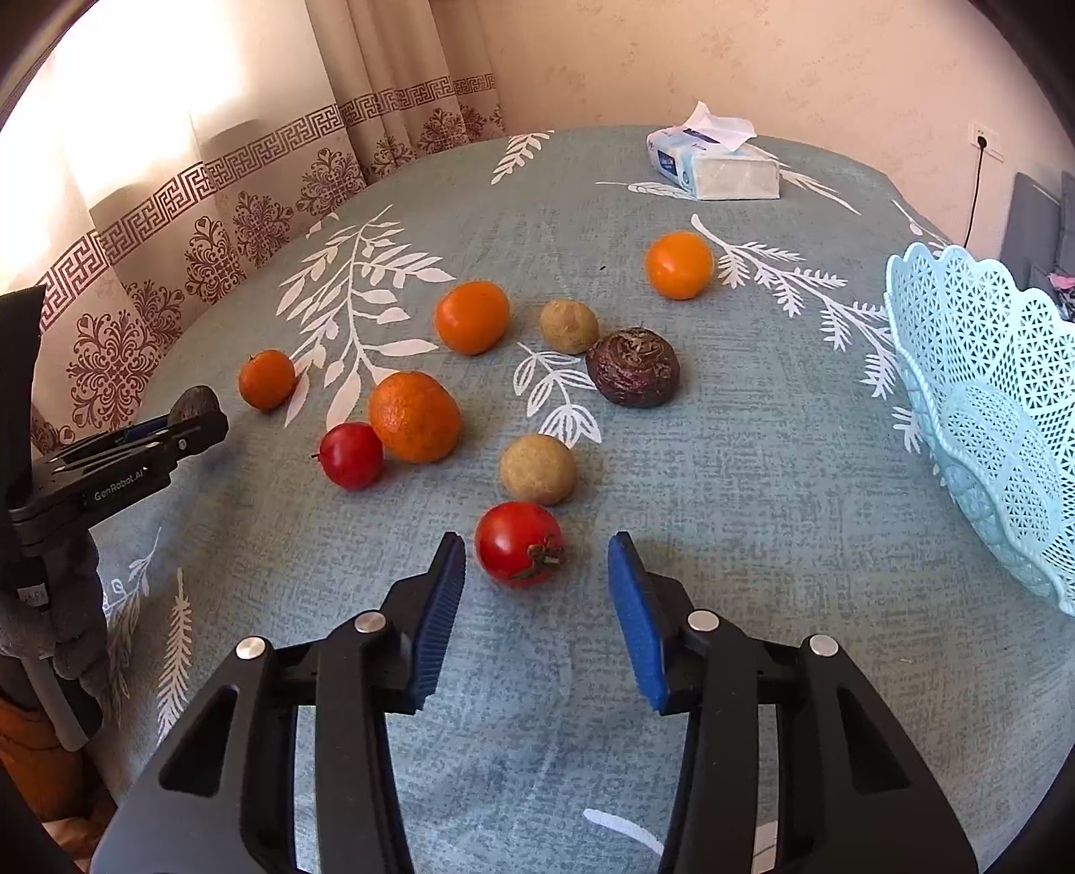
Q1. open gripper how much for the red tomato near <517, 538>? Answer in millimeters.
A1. 26mm.

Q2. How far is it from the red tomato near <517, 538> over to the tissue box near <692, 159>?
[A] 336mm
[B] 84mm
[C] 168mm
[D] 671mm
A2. A

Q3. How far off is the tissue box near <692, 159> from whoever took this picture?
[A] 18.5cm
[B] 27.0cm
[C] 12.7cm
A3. B

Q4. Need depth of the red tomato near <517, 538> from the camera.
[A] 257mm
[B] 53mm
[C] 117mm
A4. C

